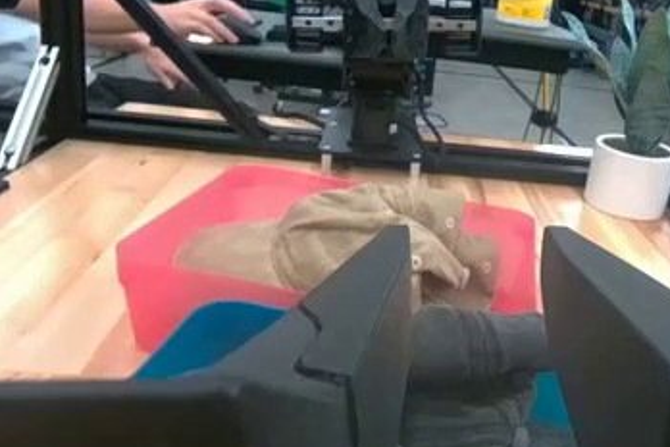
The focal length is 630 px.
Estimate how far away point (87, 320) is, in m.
0.41
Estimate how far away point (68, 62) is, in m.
0.71
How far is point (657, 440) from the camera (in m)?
0.07
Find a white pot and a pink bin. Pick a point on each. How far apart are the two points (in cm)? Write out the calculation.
White pot: at (628, 178), depth: about 69.8 cm
Pink bin: at (251, 193), depth: about 53.4 cm
Offset across the image: about 37.7 cm
Depth offset = 69.8 - 53.4 = 16.4 cm
Straight-line distance = sqrt(offset across the image^2 + depth offset^2) = sqrt(37.7^2 + 16.4^2) = 41.1 cm
